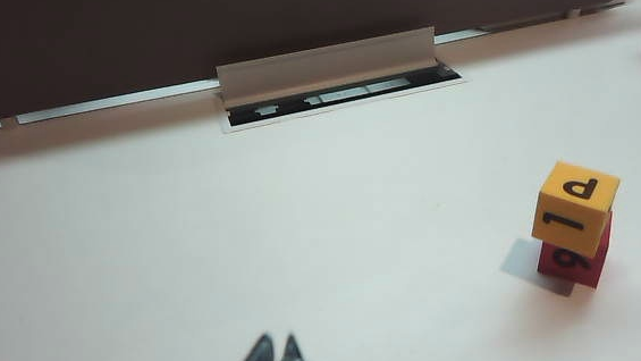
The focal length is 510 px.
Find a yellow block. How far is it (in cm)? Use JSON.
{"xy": [576, 193], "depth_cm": 41.7}
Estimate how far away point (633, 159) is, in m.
0.624
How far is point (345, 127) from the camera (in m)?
0.731
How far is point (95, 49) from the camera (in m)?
0.774
